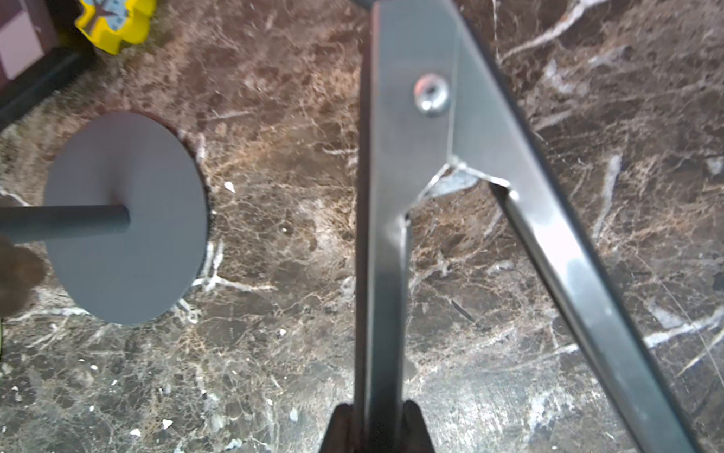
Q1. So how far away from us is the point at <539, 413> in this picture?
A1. It's about 20.8 centimeters away.

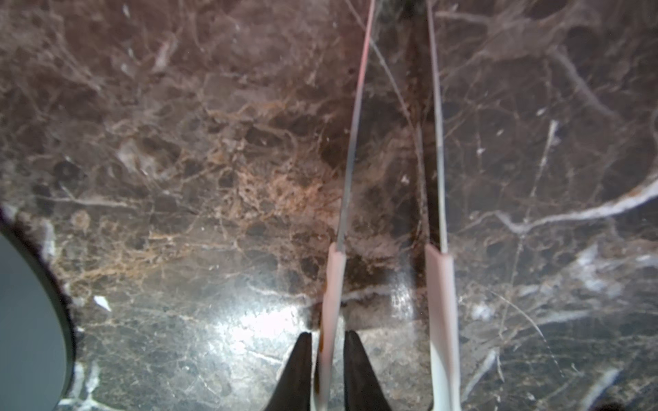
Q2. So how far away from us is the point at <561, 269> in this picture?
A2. It's about 9.3 centimeters away.

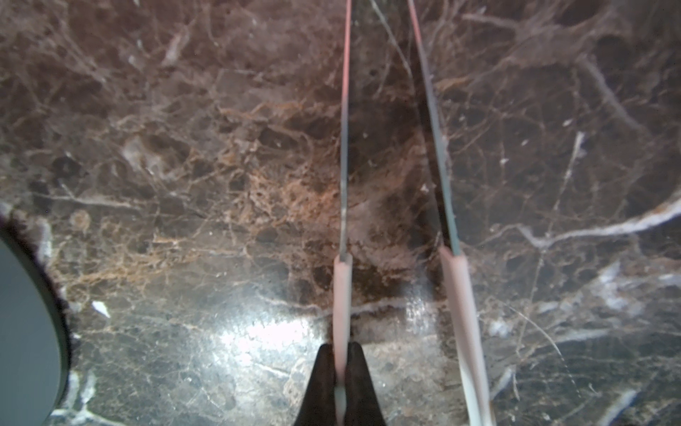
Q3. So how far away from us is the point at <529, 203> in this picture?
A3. It's about 8.7 centimeters away.

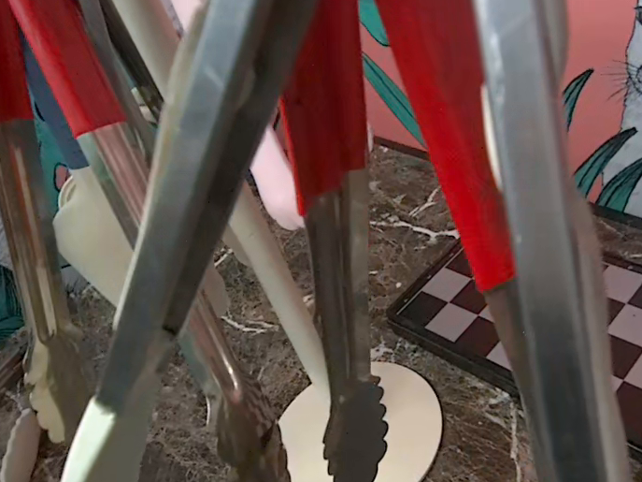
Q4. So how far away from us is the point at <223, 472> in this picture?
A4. It's about 50.4 centimeters away.

